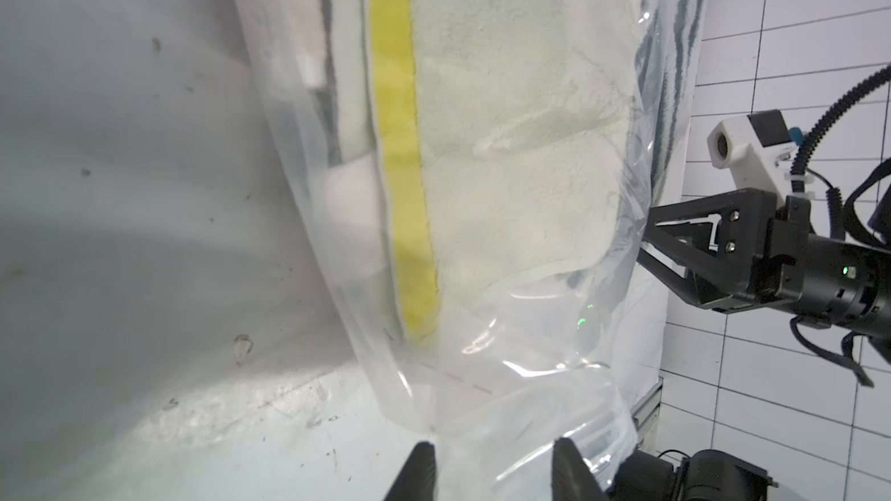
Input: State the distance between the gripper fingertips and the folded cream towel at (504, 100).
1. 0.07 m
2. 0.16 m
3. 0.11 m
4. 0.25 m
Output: 3
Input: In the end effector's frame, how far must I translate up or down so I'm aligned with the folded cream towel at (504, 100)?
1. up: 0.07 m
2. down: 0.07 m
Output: 1
